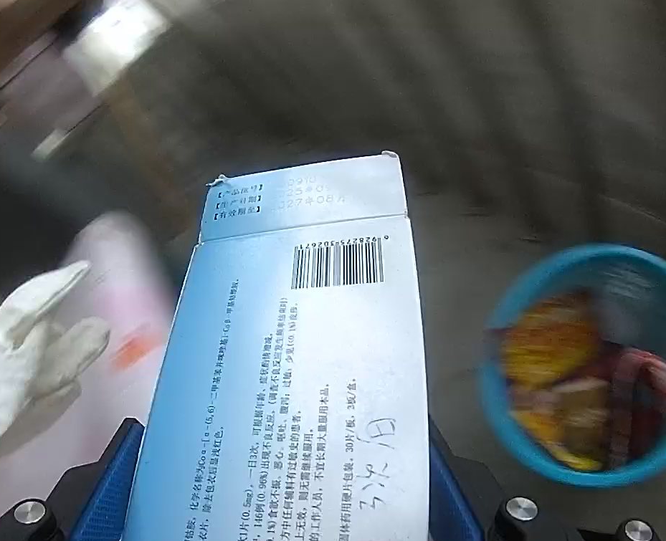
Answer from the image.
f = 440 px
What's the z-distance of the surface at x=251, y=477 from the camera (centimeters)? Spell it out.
nine centimetres
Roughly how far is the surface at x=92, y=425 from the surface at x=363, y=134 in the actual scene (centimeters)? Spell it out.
ninety-seven centimetres
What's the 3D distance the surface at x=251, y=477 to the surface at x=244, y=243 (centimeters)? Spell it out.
seven centimetres
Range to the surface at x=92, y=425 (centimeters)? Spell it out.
thirty-four centimetres
